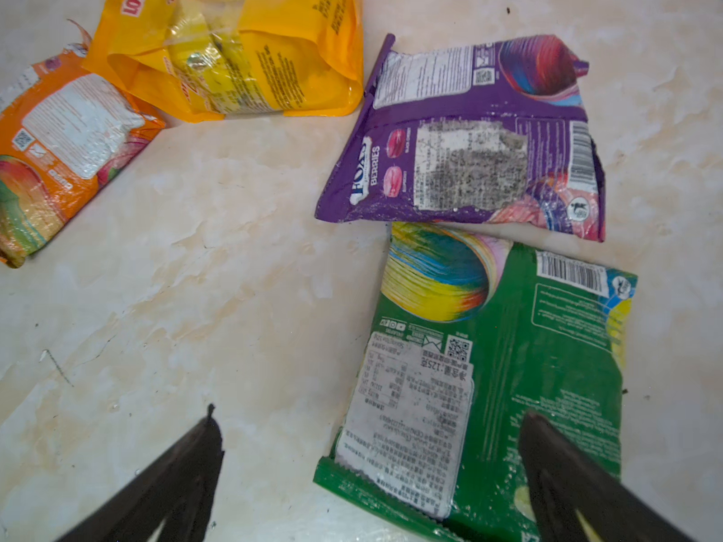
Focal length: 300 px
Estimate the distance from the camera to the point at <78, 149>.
217mm
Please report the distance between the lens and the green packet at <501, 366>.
147mm
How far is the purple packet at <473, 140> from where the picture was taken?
165mm
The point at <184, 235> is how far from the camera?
217mm
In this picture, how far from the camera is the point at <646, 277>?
175mm
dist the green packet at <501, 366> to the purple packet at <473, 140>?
113mm
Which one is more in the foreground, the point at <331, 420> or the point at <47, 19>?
the point at <331, 420>
